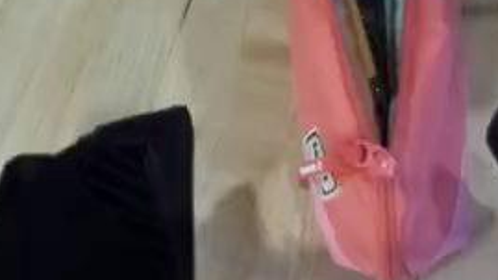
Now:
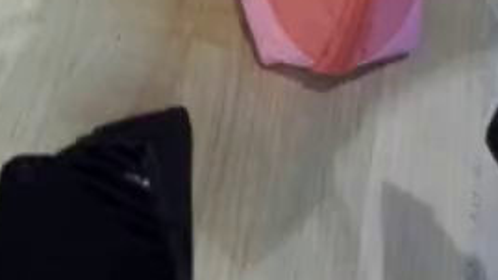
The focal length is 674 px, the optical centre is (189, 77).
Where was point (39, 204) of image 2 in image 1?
on the gripper
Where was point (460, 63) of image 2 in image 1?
[495, 259]
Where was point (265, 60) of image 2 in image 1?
[317, 259]
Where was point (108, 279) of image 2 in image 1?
on the gripper
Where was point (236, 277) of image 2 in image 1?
out of view
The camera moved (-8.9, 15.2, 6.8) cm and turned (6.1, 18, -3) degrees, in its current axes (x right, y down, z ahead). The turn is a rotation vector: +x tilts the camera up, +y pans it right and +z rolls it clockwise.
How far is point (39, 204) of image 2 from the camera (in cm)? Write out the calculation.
Match in image 1: it moves with the camera, so can't triangulate
Depth by eye: about 11.3 cm
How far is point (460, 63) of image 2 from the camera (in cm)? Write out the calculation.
Match in image 1: (495, 259)
Lens distortion: small
Corrected for the turn = (495, 259) rotated by (-6.1, -18, 3) degrees = (260, 330)
Parallax in y = 330 - 63 = 267 px
Pixels from centre = 330 - 77 = 253 px
Depth = (focal length * move down - pixels from centre * move ahead) / parallax = (674 * 15.2 - 253 * 6.8) / 267 = (10244.8 - 1720.4) / 267 = 8524.4 / 267 = 31.9 cm
